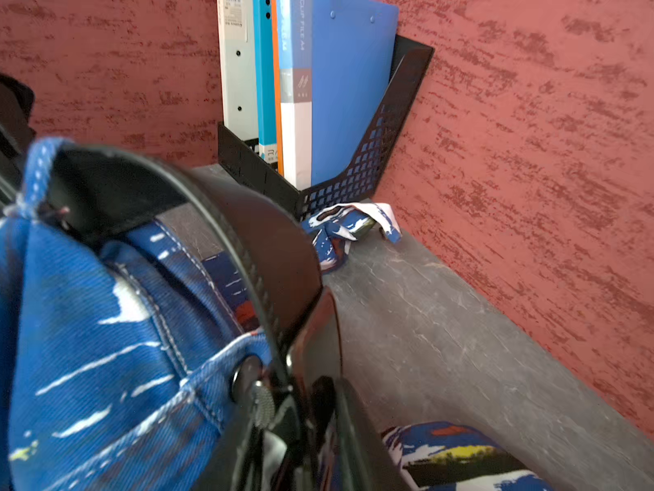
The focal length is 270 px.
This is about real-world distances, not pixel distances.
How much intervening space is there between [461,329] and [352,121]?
0.359 m

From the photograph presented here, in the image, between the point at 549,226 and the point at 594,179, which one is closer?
the point at 594,179

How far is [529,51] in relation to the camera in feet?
1.262

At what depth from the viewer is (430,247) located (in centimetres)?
58.6

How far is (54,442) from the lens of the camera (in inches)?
2.94

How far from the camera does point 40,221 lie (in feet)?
0.273

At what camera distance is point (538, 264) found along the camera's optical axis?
0.455m

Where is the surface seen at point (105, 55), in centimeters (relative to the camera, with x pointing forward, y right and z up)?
(39.5, -35.1, 28.0)

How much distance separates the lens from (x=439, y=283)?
0.508 m

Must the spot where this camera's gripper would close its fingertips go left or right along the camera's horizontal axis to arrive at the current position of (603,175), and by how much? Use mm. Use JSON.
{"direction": "right", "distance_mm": 345}

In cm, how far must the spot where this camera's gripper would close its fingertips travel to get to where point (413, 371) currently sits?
33.1

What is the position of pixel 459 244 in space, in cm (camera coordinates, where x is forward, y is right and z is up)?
(53.8, 24.1, 0.2)

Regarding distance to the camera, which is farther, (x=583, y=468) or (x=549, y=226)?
(x=549, y=226)

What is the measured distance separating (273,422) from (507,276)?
52.3 cm

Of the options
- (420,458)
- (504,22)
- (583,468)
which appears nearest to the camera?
(420,458)

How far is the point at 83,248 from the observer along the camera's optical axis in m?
0.092

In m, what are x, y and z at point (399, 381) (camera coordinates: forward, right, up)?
(0.369, 0.091, -0.162)

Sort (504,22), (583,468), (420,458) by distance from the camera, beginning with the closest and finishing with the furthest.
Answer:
(420,458)
(583,468)
(504,22)

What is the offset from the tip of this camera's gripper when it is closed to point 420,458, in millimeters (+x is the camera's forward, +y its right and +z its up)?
(187, 99, -145)

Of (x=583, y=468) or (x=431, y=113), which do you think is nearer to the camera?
(x=583, y=468)

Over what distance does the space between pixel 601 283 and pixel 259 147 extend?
535 mm

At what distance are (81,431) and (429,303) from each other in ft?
1.523

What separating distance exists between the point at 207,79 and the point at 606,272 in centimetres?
68.9

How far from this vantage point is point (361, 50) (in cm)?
44.1

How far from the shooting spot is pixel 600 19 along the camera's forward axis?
335 millimetres

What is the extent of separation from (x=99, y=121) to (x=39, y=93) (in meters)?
0.079

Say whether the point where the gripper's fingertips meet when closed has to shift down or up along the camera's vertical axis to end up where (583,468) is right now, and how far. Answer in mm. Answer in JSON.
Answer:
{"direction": "down", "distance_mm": 193}
